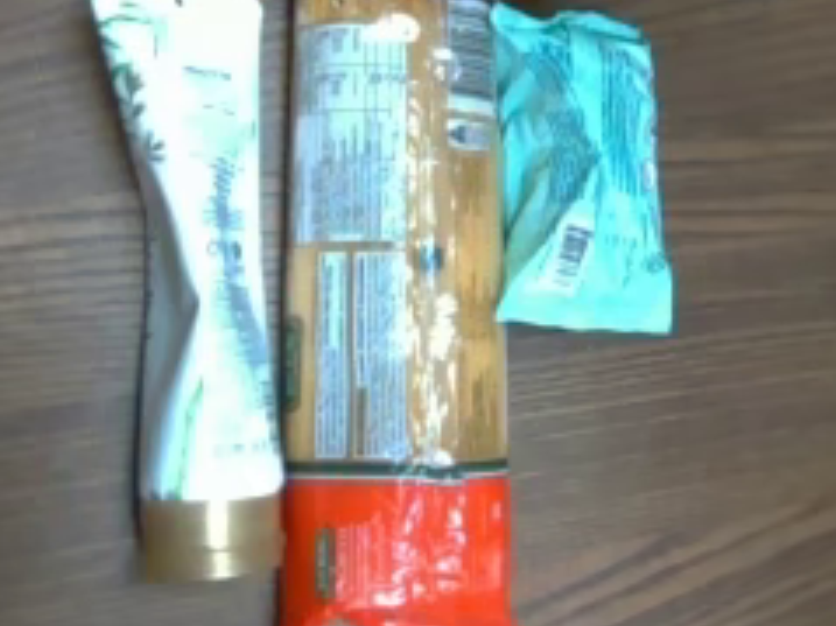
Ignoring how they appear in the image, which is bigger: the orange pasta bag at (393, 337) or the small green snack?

the orange pasta bag

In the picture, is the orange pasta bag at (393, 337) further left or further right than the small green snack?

left

